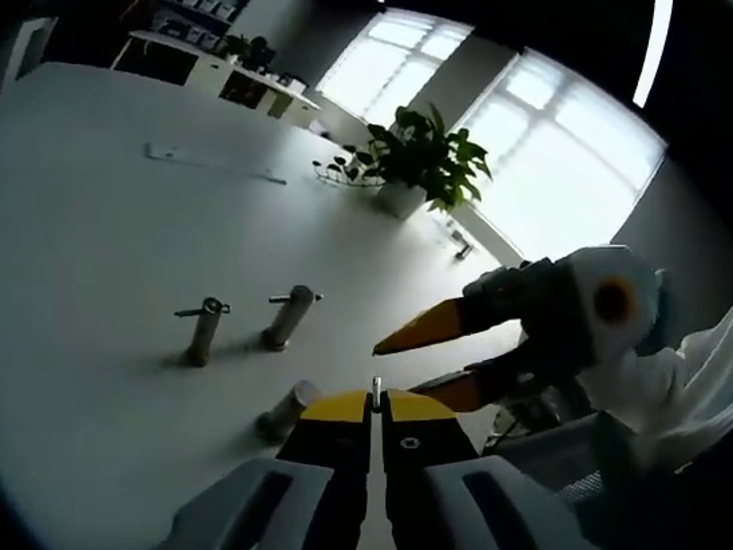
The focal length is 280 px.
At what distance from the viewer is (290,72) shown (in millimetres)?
3877

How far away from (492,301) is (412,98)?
3119 millimetres

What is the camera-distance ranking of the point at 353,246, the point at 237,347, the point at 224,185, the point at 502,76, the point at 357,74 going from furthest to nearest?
the point at 357,74, the point at 502,76, the point at 353,246, the point at 224,185, the point at 237,347

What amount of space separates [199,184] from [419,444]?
0.421 m

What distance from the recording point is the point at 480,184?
2.311 metres

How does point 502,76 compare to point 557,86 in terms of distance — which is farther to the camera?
point 502,76

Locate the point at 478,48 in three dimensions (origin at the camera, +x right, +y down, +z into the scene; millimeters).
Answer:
(1173, -2381, 2110)

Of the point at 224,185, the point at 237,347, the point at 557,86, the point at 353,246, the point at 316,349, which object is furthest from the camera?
the point at 557,86

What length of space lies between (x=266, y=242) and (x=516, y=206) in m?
2.344

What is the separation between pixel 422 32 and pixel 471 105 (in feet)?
5.035

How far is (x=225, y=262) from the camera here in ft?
0.914

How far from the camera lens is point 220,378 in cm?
18.6

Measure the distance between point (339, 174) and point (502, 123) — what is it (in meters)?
2.170

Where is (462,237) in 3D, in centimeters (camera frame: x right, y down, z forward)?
(46.6, -18.1, 132.0)

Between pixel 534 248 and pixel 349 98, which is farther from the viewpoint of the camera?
pixel 349 98

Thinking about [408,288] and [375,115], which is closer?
[408,288]

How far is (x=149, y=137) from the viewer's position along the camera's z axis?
13.23 inches

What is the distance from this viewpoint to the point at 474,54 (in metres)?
2.145

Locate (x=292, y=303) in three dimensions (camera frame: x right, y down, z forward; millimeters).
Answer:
(-58, 22, 217)

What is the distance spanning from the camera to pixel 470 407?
0.134m

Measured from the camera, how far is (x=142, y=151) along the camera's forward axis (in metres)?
0.301

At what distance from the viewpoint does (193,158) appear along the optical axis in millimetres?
383

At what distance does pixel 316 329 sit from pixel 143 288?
0.592 ft
